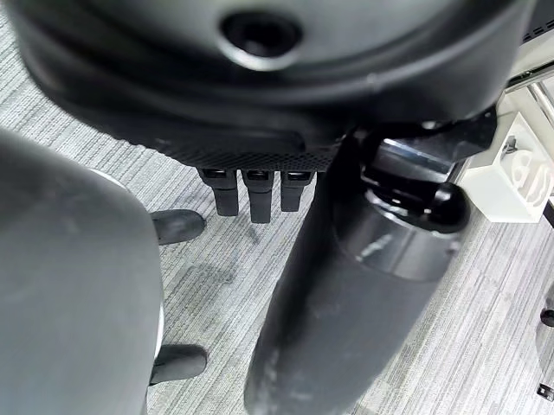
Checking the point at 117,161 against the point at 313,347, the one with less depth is the point at 313,347.
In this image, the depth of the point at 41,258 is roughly 10.3 centimetres.
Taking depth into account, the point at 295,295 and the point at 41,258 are 10.4 centimetres apart.
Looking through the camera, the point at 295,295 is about 7.6 centimetres away.
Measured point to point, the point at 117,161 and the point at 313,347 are 61.8 centimetres apart.
